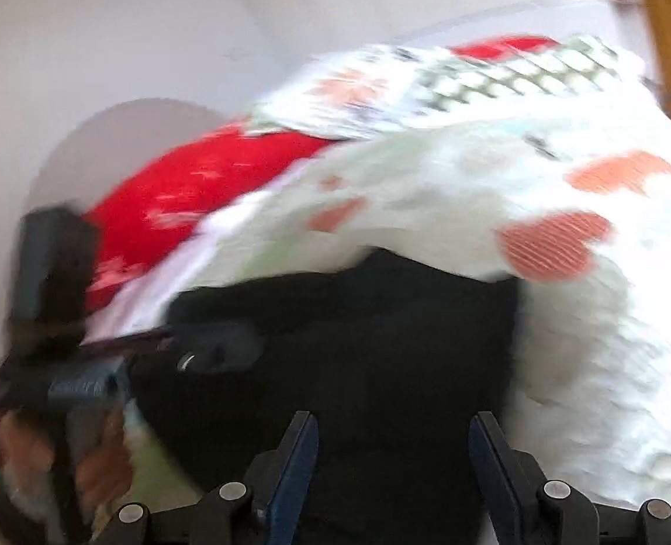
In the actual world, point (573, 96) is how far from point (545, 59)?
91 millimeters
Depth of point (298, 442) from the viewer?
94 millimeters
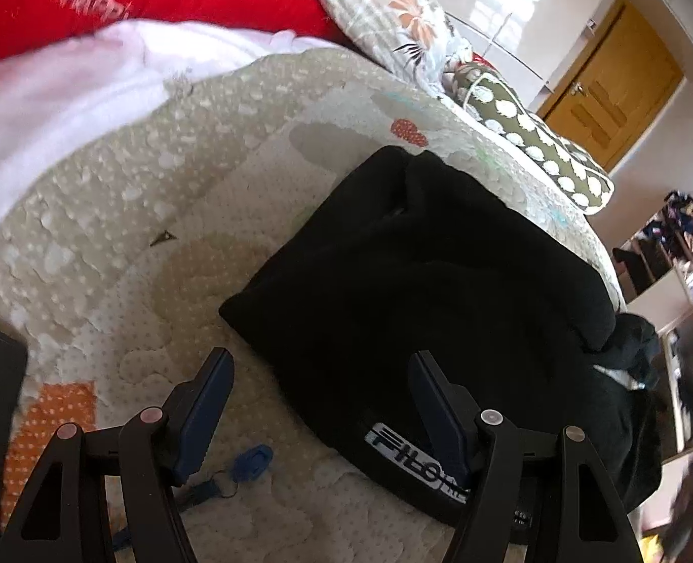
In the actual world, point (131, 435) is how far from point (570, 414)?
243 millimeters
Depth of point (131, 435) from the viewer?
58 millimeters
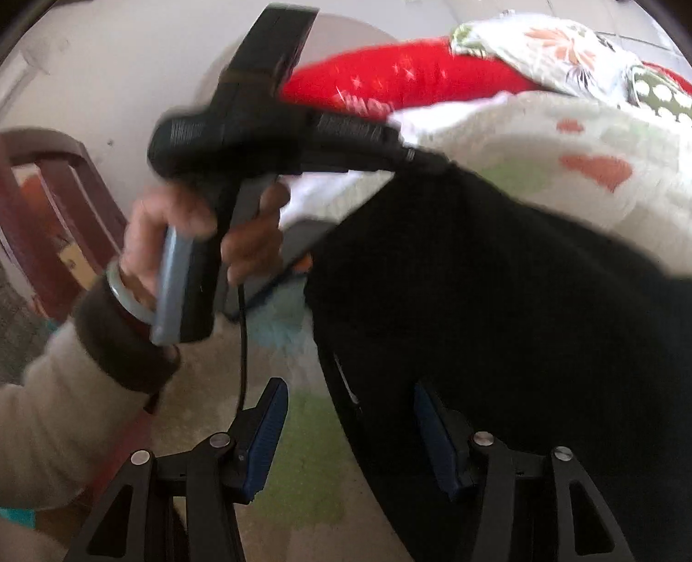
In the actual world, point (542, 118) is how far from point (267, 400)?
470 millimeters
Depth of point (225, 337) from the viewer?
236 millimeters
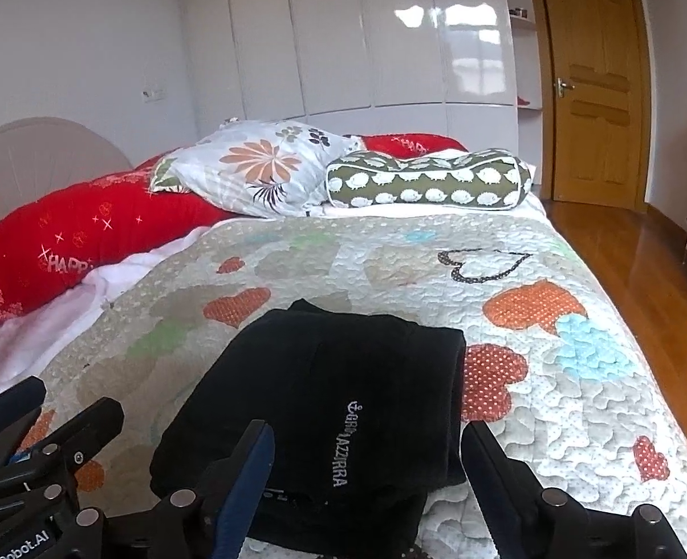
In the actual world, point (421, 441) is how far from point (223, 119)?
2525 millimeters
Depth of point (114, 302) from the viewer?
515 millimeters
